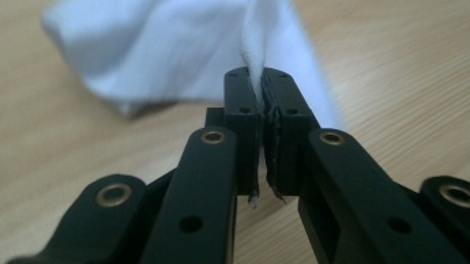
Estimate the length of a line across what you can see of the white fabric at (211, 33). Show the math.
Real size ≈ 12.9 cm
Endpoints: (42, 23), (307, 39)
Apparent size = √((307 − 42)² + (39 − 23)²) = 265 px
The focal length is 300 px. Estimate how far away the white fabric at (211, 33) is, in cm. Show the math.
Depth = focal length × real size ÷ apparent size = 300 × 12.9 ÷ 265 = 14.6 cm
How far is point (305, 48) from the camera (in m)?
0.16
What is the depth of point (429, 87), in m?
0.17
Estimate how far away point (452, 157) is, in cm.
15.0
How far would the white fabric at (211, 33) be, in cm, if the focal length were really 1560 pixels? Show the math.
Depth = focal length × real size ÷ apparent size = 1560 × 12.9 ÷ 265 = 75.9 cm
